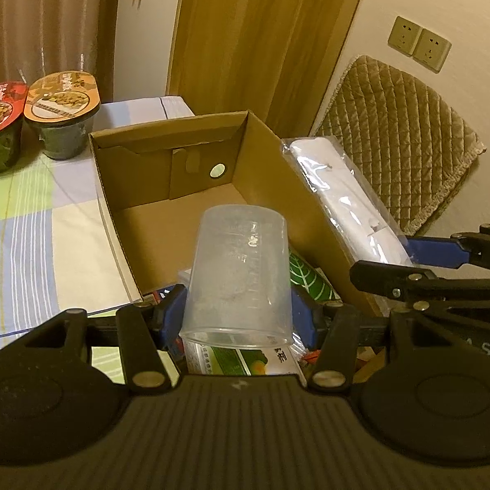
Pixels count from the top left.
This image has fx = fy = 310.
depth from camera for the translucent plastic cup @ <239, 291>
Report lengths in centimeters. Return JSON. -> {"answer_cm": 13.5}
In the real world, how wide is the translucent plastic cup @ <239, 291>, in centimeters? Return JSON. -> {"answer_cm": 4.7}
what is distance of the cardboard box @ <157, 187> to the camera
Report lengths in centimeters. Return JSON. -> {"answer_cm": 40.5}
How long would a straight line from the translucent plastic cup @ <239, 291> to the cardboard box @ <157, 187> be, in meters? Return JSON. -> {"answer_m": 0.301}
